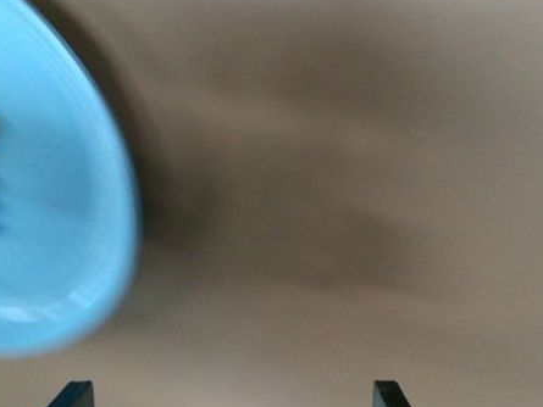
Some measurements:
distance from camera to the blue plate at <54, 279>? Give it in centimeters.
23.5
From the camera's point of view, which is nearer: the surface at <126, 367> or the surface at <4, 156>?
surface at <4, 156>
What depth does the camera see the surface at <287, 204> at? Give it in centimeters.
21.4
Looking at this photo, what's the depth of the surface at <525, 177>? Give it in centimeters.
19.6
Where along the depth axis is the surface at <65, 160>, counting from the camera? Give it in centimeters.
20.8
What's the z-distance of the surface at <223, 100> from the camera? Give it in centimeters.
19.5
